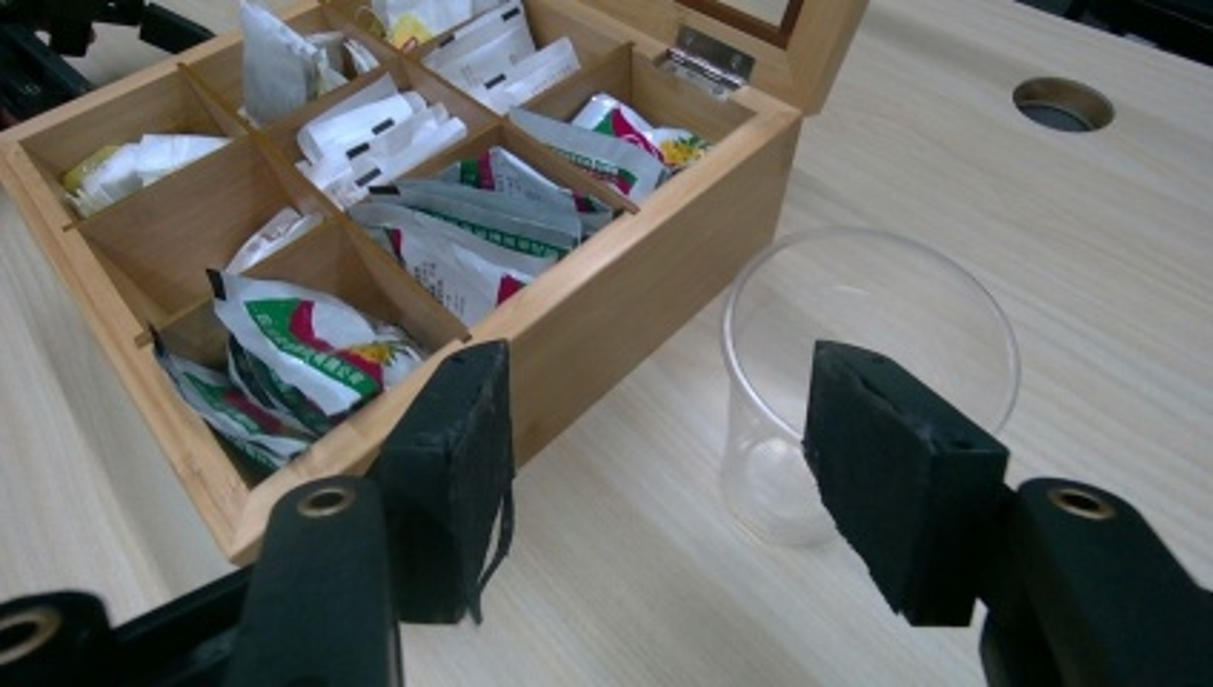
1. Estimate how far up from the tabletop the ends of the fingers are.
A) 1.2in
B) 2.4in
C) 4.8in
C
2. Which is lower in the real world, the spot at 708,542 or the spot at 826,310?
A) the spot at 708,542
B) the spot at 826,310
A
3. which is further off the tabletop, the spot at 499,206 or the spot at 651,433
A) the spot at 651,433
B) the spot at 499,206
B
